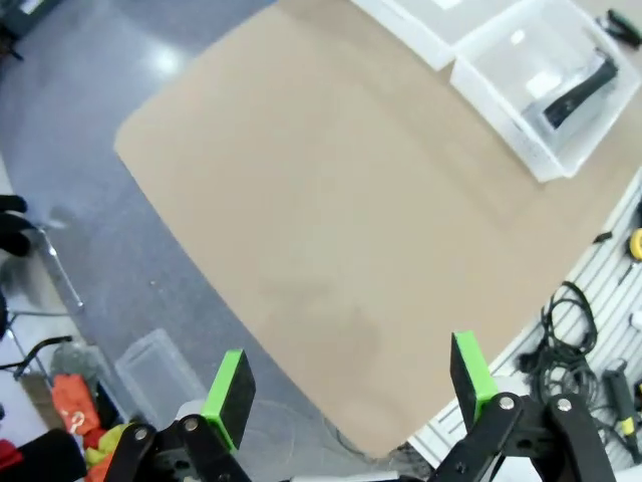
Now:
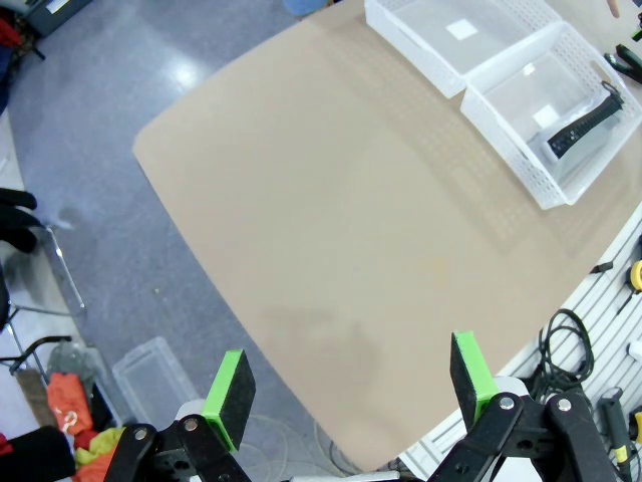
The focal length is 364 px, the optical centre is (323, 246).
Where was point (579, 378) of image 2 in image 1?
[583, 351]
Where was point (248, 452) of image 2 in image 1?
[254, 437]
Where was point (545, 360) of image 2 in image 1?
[548, 335]
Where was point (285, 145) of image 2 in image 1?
[269, 129]
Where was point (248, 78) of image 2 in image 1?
[226, 63]
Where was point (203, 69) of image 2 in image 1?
[183, 55]
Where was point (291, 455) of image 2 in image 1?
[299, 438]
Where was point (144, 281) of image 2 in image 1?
[140, 274]
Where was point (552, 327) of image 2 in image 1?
[554, 300]
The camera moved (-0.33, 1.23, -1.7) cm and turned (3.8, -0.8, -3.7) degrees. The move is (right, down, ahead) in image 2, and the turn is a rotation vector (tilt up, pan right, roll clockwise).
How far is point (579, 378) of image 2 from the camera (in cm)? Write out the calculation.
In image 1: (583, 351)
Lens distortion: too large to triangulate
Depth by eye ≈ 52.6 cm
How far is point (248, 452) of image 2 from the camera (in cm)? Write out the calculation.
In image 1: (254, 437)
Lens distortion: too large to triangulate
Depth by eye ≈ 129.0 cm
